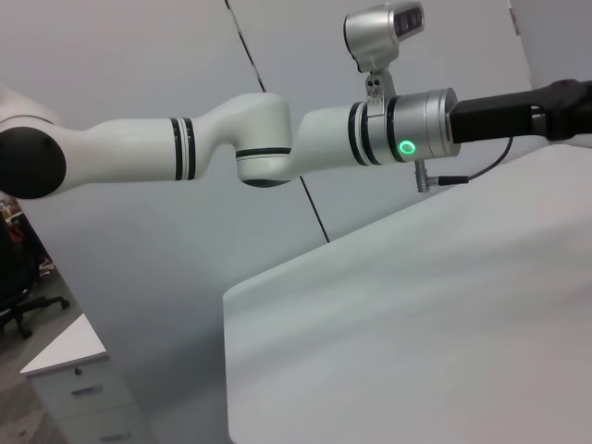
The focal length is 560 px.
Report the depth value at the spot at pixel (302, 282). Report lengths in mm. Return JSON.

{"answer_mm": 795}

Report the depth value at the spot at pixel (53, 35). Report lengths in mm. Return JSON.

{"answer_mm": 751}

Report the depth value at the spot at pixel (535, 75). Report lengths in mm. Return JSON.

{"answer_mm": 880}

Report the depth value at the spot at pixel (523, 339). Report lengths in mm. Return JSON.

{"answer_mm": 481}

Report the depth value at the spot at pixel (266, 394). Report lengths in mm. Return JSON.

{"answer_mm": 562}

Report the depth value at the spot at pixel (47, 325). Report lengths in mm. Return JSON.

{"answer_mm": 3863}

